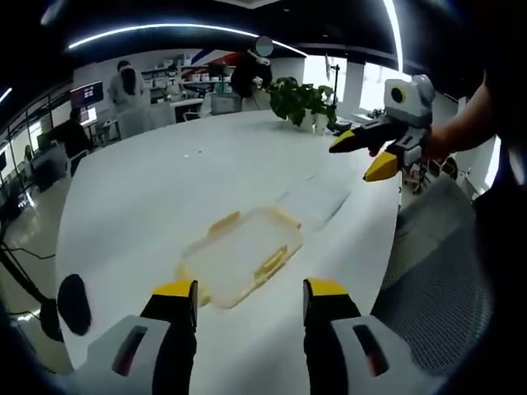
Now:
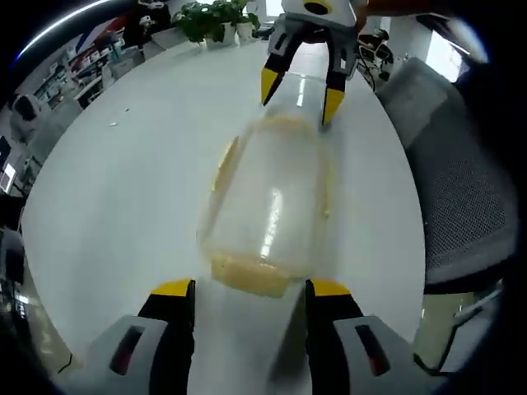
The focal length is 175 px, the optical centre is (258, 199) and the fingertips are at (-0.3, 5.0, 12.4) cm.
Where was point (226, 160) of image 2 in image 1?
[225, 222]
